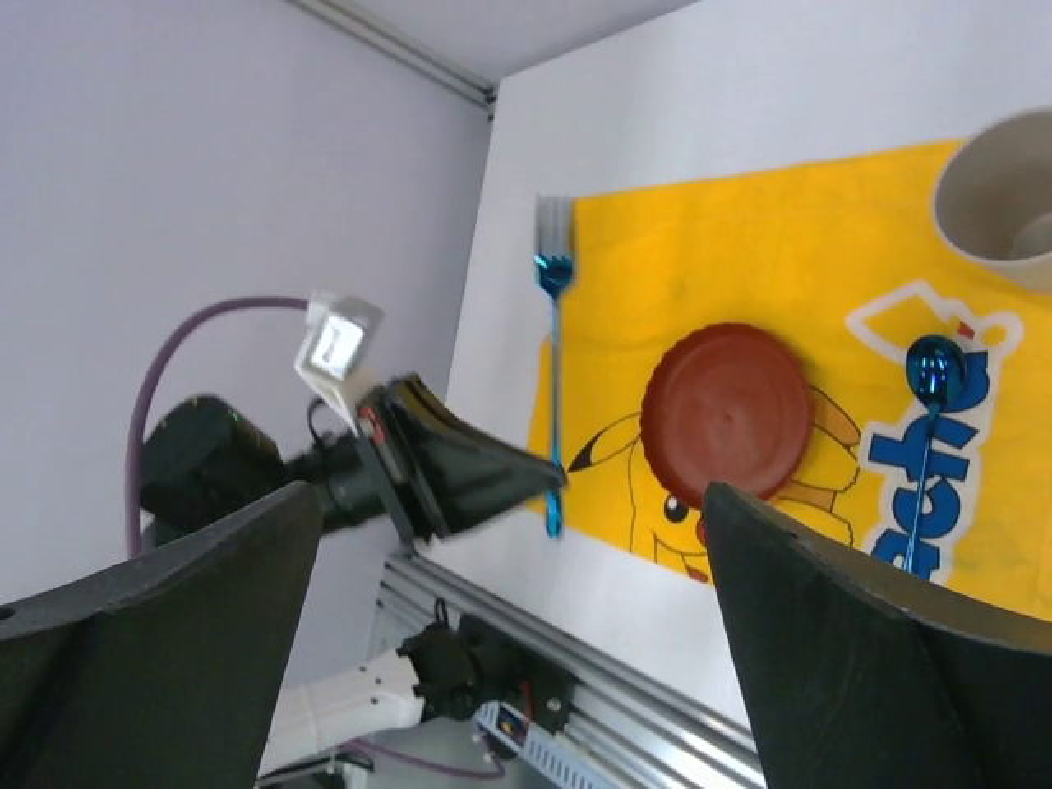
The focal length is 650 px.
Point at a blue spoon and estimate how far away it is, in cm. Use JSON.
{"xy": [937, 369], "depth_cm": 45.5}
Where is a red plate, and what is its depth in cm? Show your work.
Position in the image: (729, 406)
Endpoints: (641, 425), (812, 400)
Size in the image = sqrt((812 - 641)^2 + (425 - 400)^2) = 173 px
Real size: about 16.6 cm
Distance = focal length * real size / size in the image = 650 * 16.6 / 173 = 62.4 cm
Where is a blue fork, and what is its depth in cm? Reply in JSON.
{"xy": [553, 221], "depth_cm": 80.0}
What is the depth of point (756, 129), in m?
0.611
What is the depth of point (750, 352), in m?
0.583
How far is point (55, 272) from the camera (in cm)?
68.0
